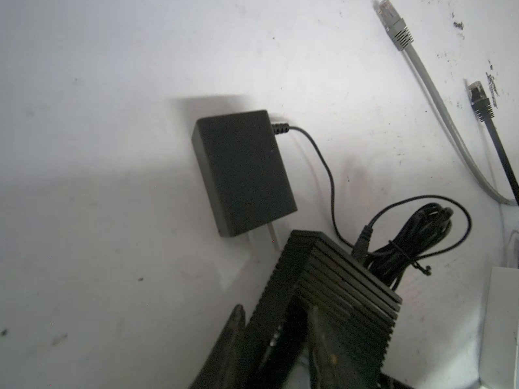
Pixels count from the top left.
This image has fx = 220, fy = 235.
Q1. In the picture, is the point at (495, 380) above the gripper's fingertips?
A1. no

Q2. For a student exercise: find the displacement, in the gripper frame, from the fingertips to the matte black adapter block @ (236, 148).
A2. left: 16 millimeters; up: 59 millimeters; forward: 32 millimeters

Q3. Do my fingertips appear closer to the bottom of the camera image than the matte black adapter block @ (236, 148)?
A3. yes

